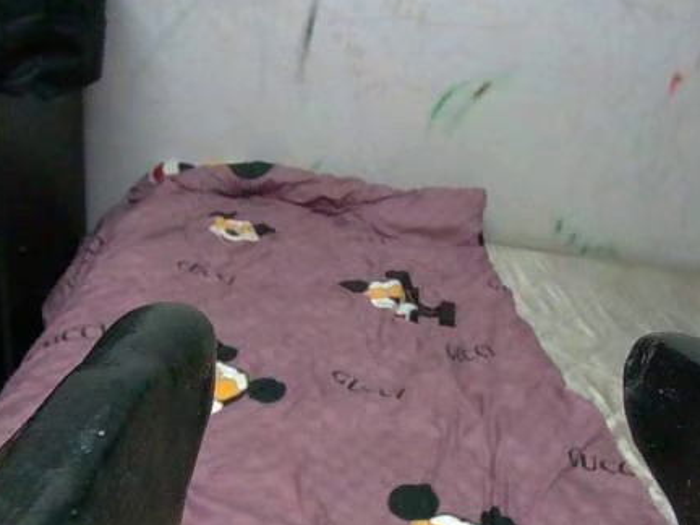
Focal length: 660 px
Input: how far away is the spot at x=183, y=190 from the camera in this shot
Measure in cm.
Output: Roughly 126.3 centimetres from the viewpoint.
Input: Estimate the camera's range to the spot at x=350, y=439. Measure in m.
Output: 0.717 metres.
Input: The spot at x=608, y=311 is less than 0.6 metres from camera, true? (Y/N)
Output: N
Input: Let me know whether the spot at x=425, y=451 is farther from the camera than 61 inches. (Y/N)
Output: N
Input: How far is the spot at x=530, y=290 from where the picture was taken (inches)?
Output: It's about 47.9 inches away.
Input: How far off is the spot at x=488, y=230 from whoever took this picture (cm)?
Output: Close to 143.6 centimetres.
